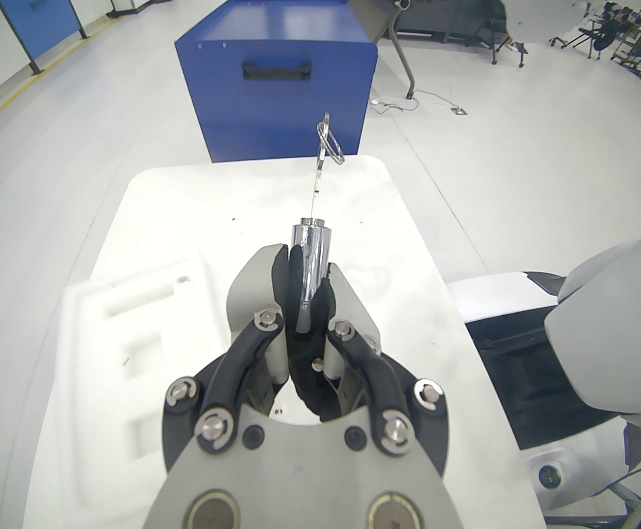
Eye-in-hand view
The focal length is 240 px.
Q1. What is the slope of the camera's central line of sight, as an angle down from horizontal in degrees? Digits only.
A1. 55

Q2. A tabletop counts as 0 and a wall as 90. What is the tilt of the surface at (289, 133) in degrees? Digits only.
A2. 86

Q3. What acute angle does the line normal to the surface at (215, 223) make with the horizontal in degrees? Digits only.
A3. 90

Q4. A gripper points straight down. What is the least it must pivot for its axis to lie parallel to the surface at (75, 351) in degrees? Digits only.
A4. 80

